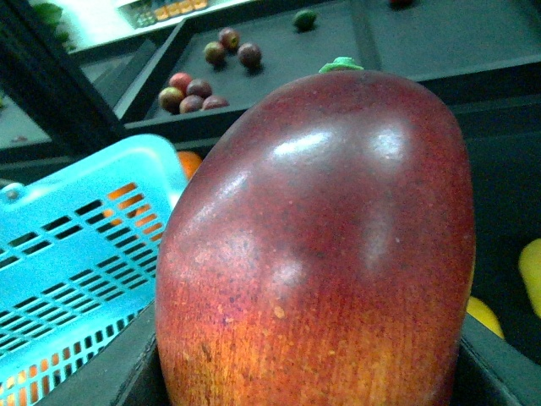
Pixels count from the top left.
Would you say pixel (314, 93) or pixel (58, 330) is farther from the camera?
pixel (58, 330)
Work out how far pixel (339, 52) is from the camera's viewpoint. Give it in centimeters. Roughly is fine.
98
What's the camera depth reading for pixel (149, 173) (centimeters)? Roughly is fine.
27
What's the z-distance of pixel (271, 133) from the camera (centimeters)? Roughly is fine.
7
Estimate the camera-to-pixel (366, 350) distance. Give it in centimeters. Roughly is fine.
5
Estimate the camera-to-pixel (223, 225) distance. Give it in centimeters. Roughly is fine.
6
